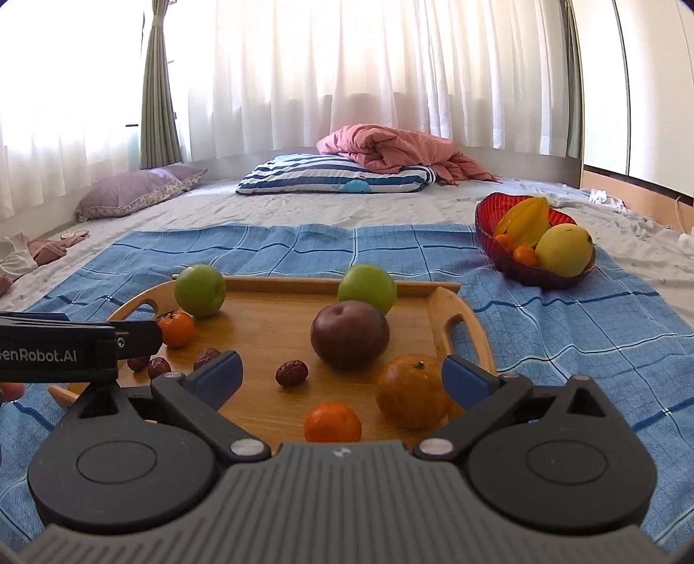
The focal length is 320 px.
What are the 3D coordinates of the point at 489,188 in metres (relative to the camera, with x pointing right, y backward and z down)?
(0.556, -1.113, -0.332)

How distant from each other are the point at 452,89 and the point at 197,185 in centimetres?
139.3

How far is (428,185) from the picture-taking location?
3.750ft

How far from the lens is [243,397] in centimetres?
23.3

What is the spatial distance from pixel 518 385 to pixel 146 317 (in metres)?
0.376

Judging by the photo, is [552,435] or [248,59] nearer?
[552,435]

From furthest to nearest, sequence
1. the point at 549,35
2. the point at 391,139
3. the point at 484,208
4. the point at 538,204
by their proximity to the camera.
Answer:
the point at 549,35, the point at 391,139, the point at 484,208, the point at 538,204

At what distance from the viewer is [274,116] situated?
1.475m

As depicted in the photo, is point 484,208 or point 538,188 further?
point 538,188

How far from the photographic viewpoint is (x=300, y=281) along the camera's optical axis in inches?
15.04

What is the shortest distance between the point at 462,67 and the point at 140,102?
5.445 feet

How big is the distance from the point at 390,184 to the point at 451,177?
37.5cm

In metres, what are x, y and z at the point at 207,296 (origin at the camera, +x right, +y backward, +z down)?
(-0.142, -0.320, 0.021)

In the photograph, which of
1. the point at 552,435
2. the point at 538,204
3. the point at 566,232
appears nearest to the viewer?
the point at 552,435

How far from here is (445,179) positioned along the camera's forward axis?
1189 millimetres

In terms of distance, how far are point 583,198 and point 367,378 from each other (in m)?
1.267

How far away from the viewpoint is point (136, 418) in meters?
0.059

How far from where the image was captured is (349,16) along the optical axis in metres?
1.226

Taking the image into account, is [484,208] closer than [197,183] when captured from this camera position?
Yes

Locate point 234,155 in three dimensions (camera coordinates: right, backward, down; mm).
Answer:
(-574, -1572, -644)

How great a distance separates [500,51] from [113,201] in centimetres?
192.0

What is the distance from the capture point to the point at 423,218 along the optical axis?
74.2cm

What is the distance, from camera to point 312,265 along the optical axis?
0.481 metres
